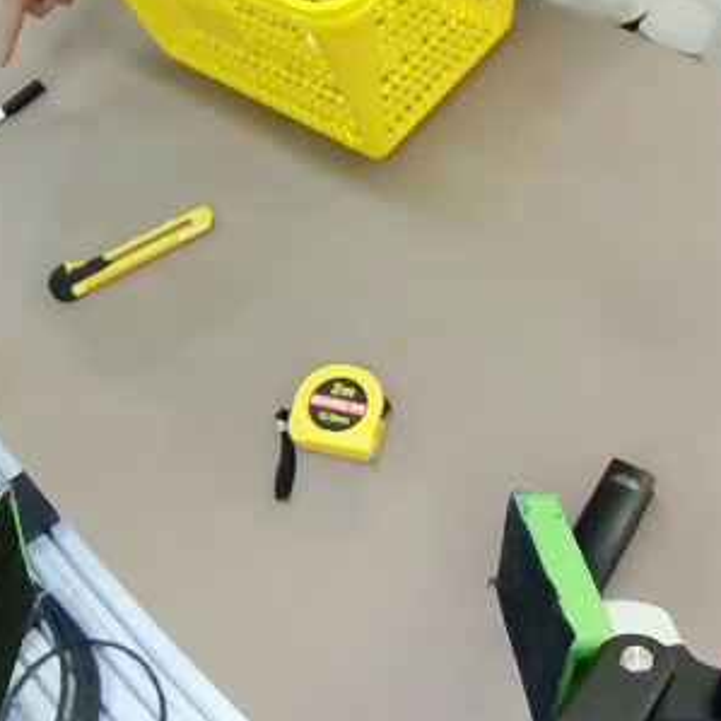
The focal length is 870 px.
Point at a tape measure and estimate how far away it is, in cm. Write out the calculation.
Location: (336, 415)
Edges: (282, 444), (385, 395)
Span in the image = √((385 - 282)² + (444 - 395)²) = 114 px
True span ≈ 7.4 cm
Distance from the camera = focal length × true span / span in the image = 870 × 7.4 / 114 = 56.5 cm
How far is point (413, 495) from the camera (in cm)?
52.0
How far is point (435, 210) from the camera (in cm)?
64.4
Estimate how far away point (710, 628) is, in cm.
41.5
